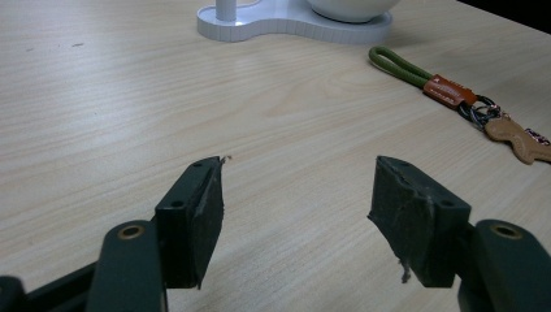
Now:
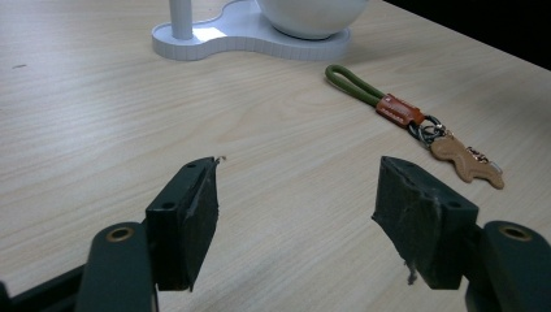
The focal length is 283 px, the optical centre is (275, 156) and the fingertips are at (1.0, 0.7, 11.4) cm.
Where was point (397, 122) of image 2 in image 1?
[446, 103]
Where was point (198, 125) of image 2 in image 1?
[245, 100]
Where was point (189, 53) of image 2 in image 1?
[232, 34]
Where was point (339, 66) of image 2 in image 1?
[383, 48]
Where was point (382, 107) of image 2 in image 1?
[430, 87]
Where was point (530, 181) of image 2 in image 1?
out of view
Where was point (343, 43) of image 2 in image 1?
[385, 26]
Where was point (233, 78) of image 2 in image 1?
[276, 58]
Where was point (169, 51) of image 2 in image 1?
[214, 31]
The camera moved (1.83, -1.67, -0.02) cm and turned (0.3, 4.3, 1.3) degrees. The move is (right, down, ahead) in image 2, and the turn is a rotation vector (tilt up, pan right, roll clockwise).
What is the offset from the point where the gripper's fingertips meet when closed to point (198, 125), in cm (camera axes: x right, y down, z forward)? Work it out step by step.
In image 1: (245, 100)
Lens distortion: small
With the camera's turn undone = (245, 100) rotated by (-0.3, -4.3, -1.3) degrees = (222, 102)
Disparity in x = 222 − 198 = 24 px
Pixels from centre = 222 − 275 = -53 px
Depth = (focal length × move right − pixels from centre × move ahead) ÷ disparity = (283 × 1.83 − (-53) × (-0.02)) ÷ 24 = (517.89 − 1.06) ÷ 24 = 516.83 ÷ 24 = 21.5 cm
Right of the camera = (x − centre x) × depth ÷ focal length = (198 − 275) × 21.5 ÷ 283 = -5.8 cm
Down from the camera = (y − centre y) × depth ÷ focal length = (125 − 156) × 21.5 ÷ 283 = -2.4 cm
From the fingertips = (right, down, depth) − fingertips = (-5.8, -2.4, 21.5) − (1.0, 0.7, 11.4) = (-6.8, -3.1, 10.1) cm
Is that point where the fingertips would close? no
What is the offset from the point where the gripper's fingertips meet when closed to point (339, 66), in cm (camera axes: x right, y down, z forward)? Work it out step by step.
In image 1: (383, 48)
Lens distortion: small
With the camera's turn undone = (383, 48) rotated by (-0.3, -4.3, -1.3) degrees = (357, 50)
Disparity in x = 357 − 339 = 18 px
Pixels from centre = 357 − 275 = 82 px
Depth = (focal length × move right − pixels from centre × move ahead) ÷ disparity = (283 × 1.83 − 82 × (-0.02)) ÷ 18 = (517.89 − (-1.64)) ÷ 18 = 519.53 ÷ 18 = 28.9 cm
Right of the camera = (x − centre x) × depth ÷ focal length = (339 − 275) × 28.9 ÷ 283 = 6.5 cm
Down from the camera = (y − centre y) × depth ÷ focal length = (66 − 156) × 28.9 ÷ 283 = -9.2 cm
From the fingertips = (right, down, depth) − fingertips = (6.5, -9.2, 28.9) − (1.0, 0.7, 11.4) = (5.5, -9.9, 17.5) cm
Is that point where the fingertips would close? no
